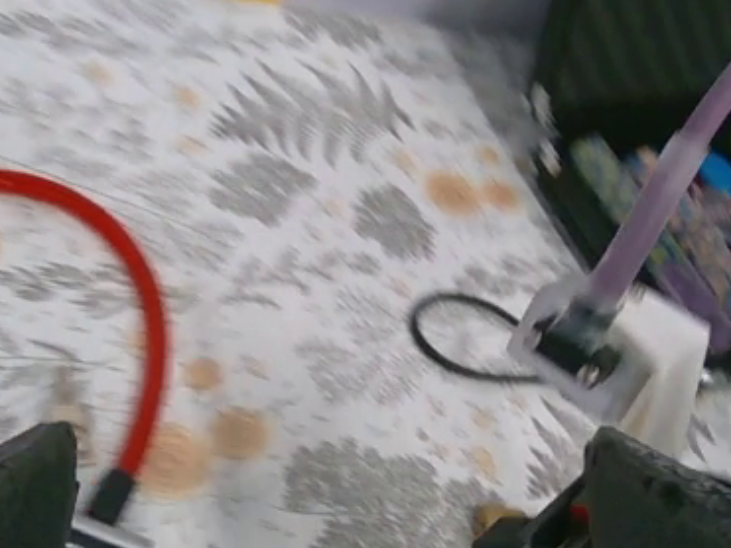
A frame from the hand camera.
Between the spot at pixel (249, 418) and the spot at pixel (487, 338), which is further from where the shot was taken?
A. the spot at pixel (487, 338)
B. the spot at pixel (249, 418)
A.
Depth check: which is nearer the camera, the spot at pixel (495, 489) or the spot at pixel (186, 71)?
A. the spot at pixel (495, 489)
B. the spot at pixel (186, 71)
A.
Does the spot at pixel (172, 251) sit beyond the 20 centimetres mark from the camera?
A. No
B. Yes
B.
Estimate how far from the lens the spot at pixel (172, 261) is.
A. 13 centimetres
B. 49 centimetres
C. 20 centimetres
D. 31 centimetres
B.
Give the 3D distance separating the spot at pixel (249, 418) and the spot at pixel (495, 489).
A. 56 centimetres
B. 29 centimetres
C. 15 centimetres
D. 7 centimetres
C.
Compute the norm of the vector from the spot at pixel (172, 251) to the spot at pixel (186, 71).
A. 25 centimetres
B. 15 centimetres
B.
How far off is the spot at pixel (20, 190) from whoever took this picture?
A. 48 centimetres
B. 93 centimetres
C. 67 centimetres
A.
